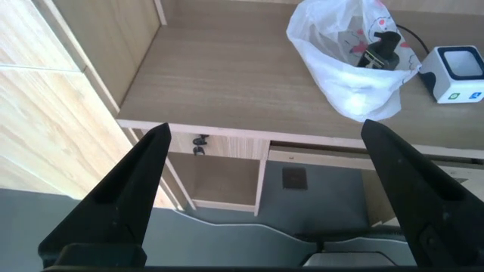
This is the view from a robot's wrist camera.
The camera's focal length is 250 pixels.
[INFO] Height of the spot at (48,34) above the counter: 17.9 cm
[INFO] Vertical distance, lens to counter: 40.5 cm
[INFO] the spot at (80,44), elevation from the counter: 14.9 cm
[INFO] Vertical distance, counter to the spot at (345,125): 0.0 cm
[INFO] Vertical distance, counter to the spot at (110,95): 3.5 cm
